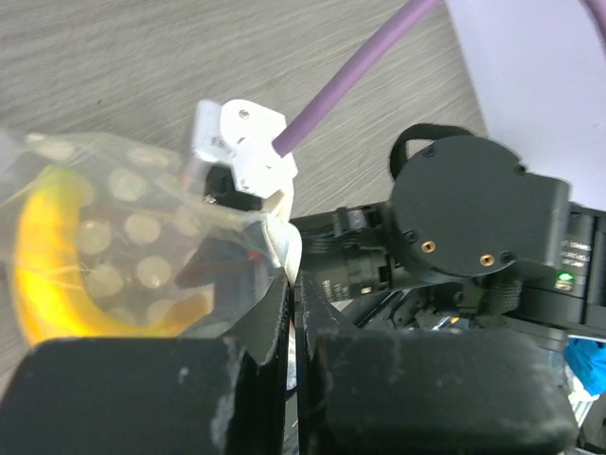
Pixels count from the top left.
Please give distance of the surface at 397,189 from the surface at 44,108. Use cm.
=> 31.0 centimeters
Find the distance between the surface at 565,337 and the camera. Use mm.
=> 198 millimeters
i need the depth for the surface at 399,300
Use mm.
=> 519 millimeters
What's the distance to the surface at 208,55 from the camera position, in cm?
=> 37.9 centimeters
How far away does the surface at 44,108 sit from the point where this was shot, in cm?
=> 30.5 centimeters
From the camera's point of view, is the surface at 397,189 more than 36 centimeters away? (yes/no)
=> no
